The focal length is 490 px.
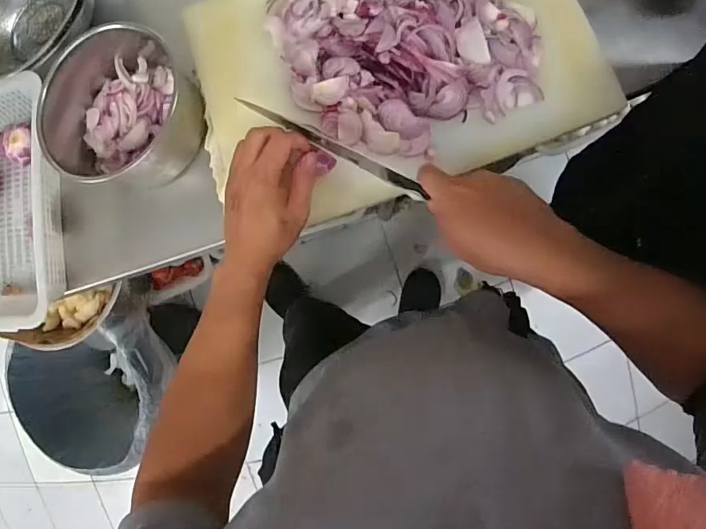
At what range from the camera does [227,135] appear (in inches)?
20.60

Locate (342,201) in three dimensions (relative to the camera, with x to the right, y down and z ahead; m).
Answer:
(-0.011, -0.068, 0.533)

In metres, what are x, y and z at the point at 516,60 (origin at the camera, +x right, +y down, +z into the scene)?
(0.184, -0.213, 0.482)

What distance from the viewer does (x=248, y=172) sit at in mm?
446

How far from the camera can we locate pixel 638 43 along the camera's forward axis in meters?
0.532

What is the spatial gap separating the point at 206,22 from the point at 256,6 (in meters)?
0.065

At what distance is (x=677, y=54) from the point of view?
1.698 ft

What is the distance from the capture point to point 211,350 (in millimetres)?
417

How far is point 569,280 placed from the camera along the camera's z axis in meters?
0.353

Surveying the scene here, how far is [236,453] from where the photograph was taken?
413mm

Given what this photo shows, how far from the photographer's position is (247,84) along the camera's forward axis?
516 millimetres

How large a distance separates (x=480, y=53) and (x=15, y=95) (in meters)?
0.590

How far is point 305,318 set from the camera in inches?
35.54

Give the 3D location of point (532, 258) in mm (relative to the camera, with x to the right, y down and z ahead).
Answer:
(137, -1, 359)

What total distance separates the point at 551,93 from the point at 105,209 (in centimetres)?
56.9
